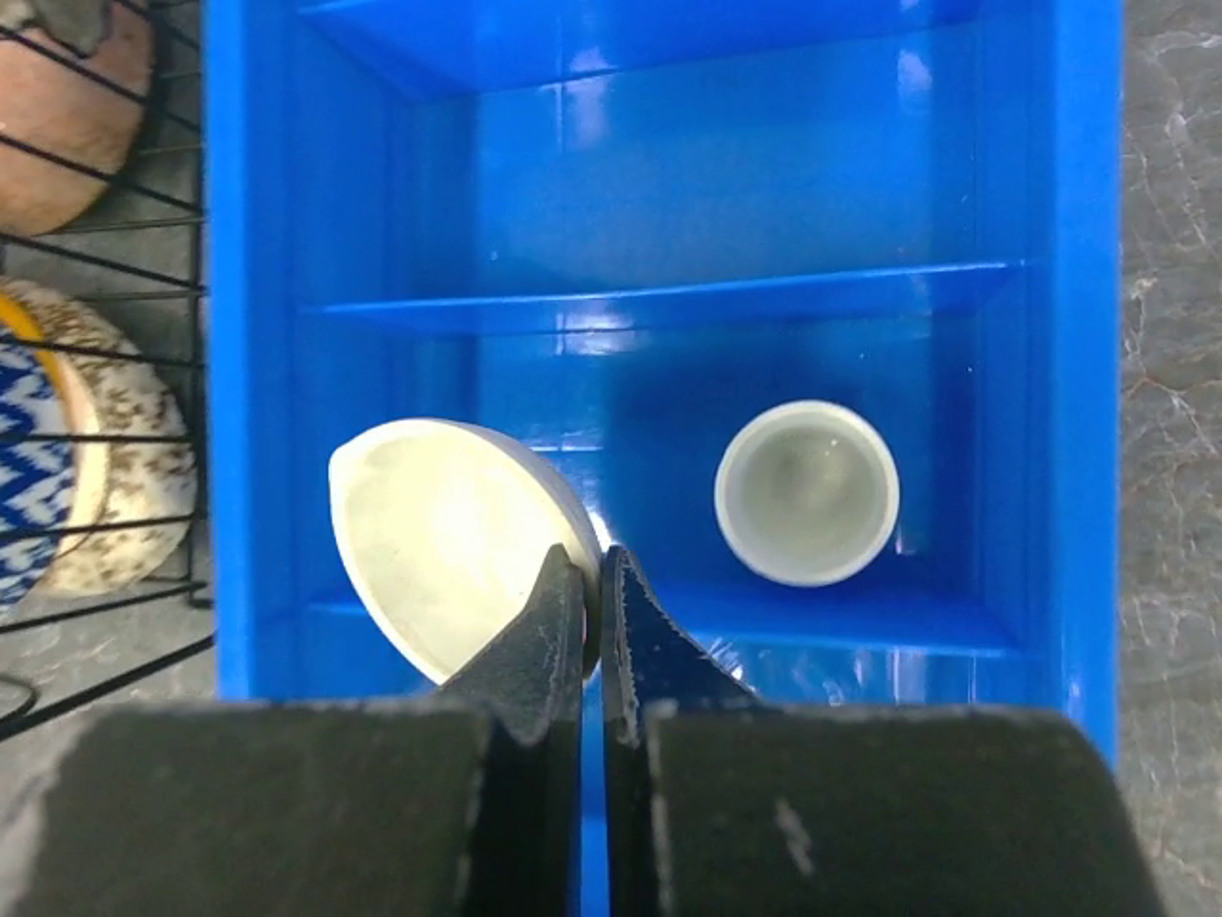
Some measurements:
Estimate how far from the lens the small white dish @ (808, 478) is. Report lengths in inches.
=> 8.3 inches
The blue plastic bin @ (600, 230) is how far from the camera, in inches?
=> 9.4 inches
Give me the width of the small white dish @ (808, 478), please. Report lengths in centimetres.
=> 4.4 centimetres
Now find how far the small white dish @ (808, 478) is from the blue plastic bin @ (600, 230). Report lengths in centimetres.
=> 10.2 centimetres
